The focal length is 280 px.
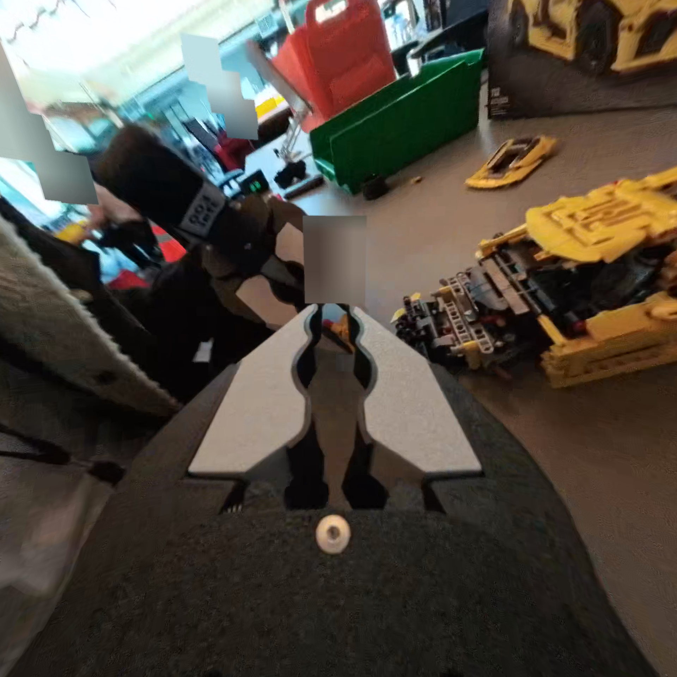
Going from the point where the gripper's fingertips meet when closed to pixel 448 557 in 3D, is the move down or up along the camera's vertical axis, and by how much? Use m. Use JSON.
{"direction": "down", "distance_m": 0.051}

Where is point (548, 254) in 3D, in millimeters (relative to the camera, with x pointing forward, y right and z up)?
(228, 169, 67)

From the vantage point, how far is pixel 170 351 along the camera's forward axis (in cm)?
34.3

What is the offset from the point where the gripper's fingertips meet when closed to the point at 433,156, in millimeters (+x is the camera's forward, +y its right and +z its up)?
(363, 172, 316)

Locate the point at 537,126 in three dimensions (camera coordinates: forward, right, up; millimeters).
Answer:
(428, 300, 319)

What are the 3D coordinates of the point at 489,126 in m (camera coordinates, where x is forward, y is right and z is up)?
(0.504, 0.268, 0.375)

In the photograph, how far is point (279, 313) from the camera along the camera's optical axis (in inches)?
7.70

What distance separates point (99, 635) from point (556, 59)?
63.7cm

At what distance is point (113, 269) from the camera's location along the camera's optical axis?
344.7 cm

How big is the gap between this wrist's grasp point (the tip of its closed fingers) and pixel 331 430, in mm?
110

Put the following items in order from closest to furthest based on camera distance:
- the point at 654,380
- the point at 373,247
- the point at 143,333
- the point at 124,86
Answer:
the point at 654,380, the point at 143,333, the point at 373,247, the point at 124,86

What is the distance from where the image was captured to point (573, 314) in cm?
15.3

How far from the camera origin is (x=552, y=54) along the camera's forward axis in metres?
0.388

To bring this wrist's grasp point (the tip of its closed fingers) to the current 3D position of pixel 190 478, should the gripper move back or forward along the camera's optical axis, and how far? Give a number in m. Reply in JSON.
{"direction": "back", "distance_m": 0.090}

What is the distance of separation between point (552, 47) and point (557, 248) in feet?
1.444

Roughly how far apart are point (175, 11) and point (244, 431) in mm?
6800

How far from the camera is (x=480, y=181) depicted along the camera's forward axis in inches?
14.60

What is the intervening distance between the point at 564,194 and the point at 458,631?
0.388 metres

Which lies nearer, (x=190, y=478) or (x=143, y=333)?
(x=190, y=478)

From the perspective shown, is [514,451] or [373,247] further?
[373,247]

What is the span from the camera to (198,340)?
1.226 feet

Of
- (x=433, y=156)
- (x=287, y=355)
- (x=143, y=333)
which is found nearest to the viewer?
(x=287, y=355)

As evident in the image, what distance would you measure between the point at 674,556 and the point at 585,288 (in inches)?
5.15

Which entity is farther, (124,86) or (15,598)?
(124,86)

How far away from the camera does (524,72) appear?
427 millimetres

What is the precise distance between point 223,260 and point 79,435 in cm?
21.2

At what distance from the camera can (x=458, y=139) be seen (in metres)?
0.520
